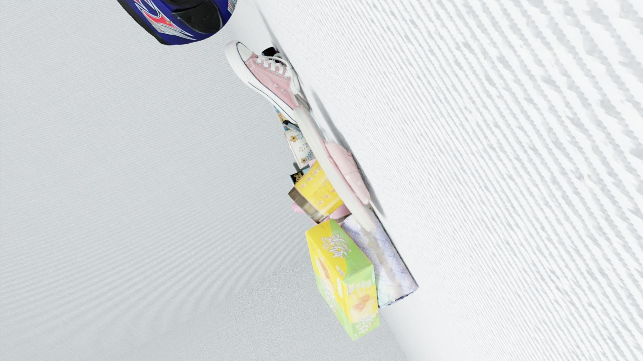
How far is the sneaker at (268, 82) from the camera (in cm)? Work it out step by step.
Edge pixels: (227, 43), (301, 105)
Real span across the line of sight ≈ 21.1 cm
Span in pixels = √((301 − 227)² + (105 − 43)²) = 97 px
Focal length ≈ 460 px
Distance = focal length × real span / span in pixels = 460 × 21.1 / 97 = 100.1 cm
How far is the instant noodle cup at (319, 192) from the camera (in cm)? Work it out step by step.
Edge pixels: (301, 175), (333, 212)
Real span across the line of sight ≈ 10.2 cm
Span in pixels = √((333 − 301)² + (212 − 175)²) = 49 px
Distance = focal length × real span / span in pixels = 460 × 10.2 / 49 = 95.8 cm
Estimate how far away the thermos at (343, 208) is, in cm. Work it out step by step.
Edge pixels: (309, 162), (345, 217)
Real span across the line of sight ≈ 15.4 cm
Span in pixels = √((345 − 309)² + (217 − 162)²) = 66 px
Distance = focal length × real span / span in pixels = 460 × 15.4 / 66 = 107.3 cm
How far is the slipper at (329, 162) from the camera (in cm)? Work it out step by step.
Edge pixels: (295, 108), (369, 231)
Real span across the line of sight ≈ 26.7 cm
Span in pixels = √((369 − 295)² + (231 − 108)²) = 144 px
Distance = focal length × real span / span in pixels = 460 × 26.7 / 144 = 85.3 cm
